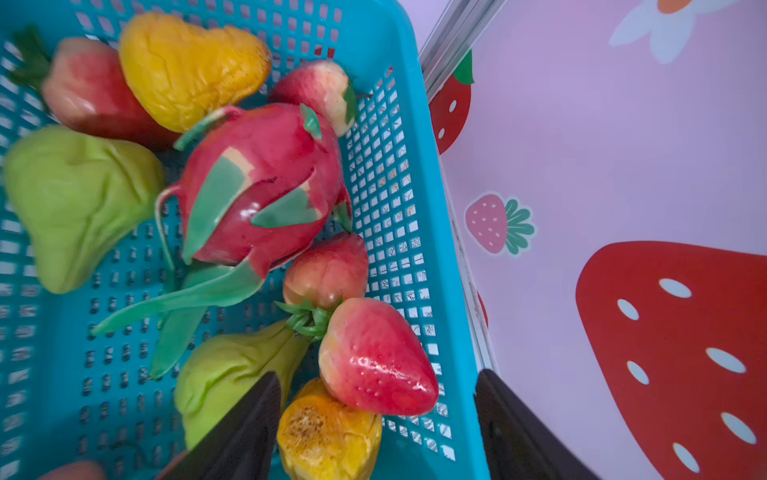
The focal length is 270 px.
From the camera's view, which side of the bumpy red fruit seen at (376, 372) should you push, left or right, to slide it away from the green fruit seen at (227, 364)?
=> Left.
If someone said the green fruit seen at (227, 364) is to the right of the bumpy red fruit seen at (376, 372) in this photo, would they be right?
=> No.
